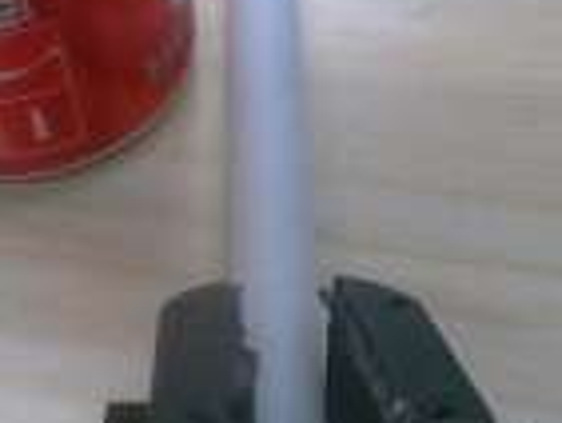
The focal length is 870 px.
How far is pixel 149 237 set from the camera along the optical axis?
128 millimetres

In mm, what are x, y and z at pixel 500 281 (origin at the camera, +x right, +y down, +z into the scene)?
(31, 10, 126)

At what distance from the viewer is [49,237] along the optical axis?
128 mm

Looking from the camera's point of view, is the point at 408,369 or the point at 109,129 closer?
the point at 408,369

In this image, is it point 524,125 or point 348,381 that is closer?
point 348,381

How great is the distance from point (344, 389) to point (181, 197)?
0.181 ft

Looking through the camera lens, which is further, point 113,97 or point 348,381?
point 113,97

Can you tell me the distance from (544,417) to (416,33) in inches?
2.73

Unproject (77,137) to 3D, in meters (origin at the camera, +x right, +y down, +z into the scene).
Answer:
(-0.029, -0.010, 0.124)

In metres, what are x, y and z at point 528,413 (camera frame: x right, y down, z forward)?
(0.032, 0.027, 0.115)

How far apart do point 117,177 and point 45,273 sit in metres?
0.020

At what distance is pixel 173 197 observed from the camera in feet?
0.434

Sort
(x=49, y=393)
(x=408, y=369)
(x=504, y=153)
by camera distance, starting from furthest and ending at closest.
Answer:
(x=504, y=153), (x=49, y=393), (x=408, y=369)

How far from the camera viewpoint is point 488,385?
11.7 cm

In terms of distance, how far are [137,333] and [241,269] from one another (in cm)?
2.6

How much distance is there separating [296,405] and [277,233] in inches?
0.84

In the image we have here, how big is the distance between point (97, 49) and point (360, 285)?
0.048 metres

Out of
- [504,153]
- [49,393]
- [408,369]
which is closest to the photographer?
[408,369]

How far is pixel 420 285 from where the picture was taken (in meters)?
0.125

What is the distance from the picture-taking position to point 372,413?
77 mm

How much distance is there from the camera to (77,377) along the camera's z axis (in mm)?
115

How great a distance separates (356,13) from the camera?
155 millimetres

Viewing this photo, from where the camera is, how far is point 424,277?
12.6 centimetres
